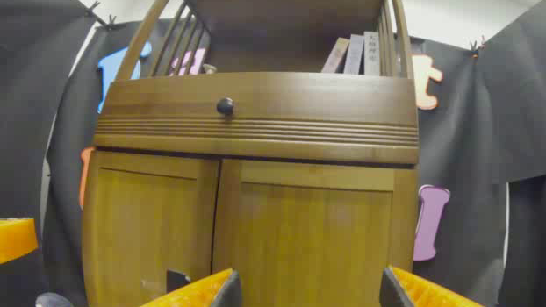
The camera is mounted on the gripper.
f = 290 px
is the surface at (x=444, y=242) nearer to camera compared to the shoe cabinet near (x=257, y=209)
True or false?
False
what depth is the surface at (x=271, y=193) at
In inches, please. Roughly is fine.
I'd estimate 15 inches.
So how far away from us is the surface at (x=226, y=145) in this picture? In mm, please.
404 millimetres from the camera.
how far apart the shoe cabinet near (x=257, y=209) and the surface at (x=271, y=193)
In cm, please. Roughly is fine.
Roughly 3 centimetres.
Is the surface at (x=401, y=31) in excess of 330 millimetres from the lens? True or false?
True
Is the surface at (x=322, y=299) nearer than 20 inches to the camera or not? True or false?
True
